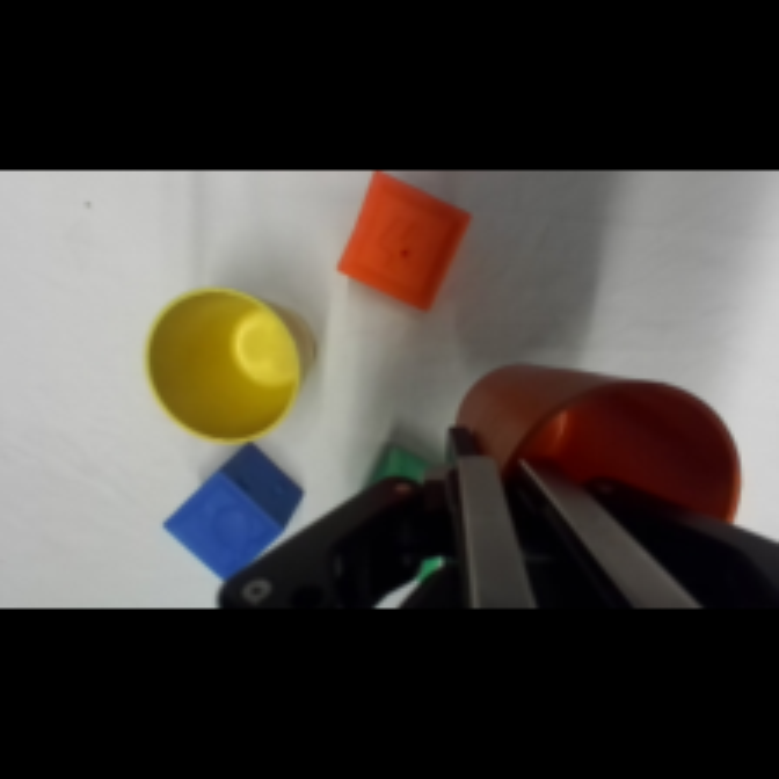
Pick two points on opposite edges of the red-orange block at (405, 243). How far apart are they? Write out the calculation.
Physical span ≈ 5.1 cm
Endpoints: (359, 222), (447, 263)
Span in the image = √((447 − 359)² + (263 − 222)²) = 97 px
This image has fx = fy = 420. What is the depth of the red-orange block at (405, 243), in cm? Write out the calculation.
Depth = focal length × physical span / span in the image = 420 × 5.1 / 97 = 22.1 cm
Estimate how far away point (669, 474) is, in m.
0.149
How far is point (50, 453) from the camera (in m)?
0.311
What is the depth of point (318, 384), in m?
0.290
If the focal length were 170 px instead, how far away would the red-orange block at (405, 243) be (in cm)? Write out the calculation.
Depth = focal length × physical span / span in the image = 170 × 5.1 / 97 = 8.9 cm
